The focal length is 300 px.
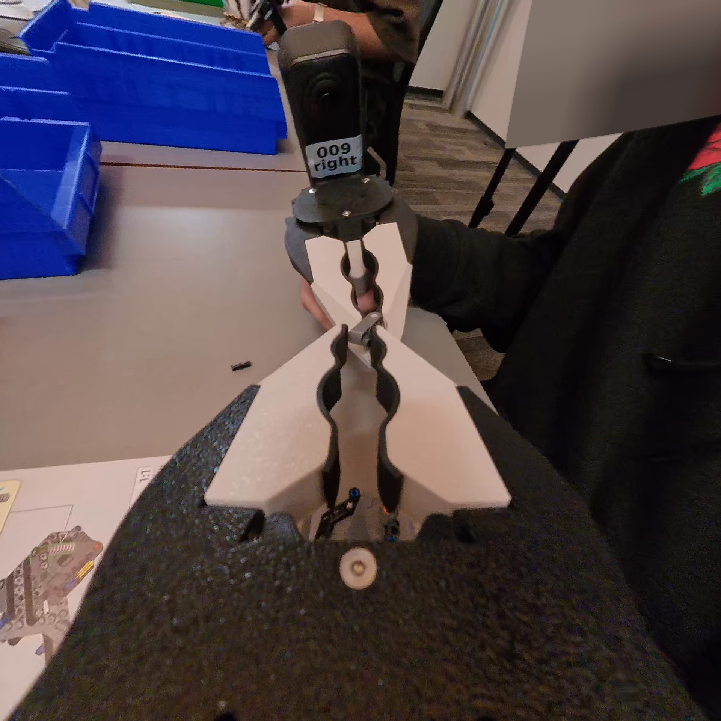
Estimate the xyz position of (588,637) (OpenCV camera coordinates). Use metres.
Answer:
(0.032, 0.039, 0.043)

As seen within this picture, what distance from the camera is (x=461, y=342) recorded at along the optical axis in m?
1.378

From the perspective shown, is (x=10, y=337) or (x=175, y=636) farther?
(x=10, y=337)

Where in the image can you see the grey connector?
[364, 331]

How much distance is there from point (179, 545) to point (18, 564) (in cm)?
21.2

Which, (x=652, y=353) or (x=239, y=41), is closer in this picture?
(x=652, y=353)

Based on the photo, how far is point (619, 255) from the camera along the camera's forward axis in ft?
0.743

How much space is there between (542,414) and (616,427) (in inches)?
2.25

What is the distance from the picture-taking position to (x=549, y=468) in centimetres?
7.1

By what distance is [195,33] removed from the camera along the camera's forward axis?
0.497m

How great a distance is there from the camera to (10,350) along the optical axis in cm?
23.7

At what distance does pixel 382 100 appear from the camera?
869 mm

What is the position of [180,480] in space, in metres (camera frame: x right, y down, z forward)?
(-0.040, 0.027, 0.068)

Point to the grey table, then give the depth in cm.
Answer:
(175,312), 28.6 cm

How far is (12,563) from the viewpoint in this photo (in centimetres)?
17.1

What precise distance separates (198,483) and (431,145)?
3.226 meters

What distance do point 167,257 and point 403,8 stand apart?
826 millimetres

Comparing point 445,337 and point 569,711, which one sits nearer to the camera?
point 569,711

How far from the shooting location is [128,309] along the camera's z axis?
27.8cm
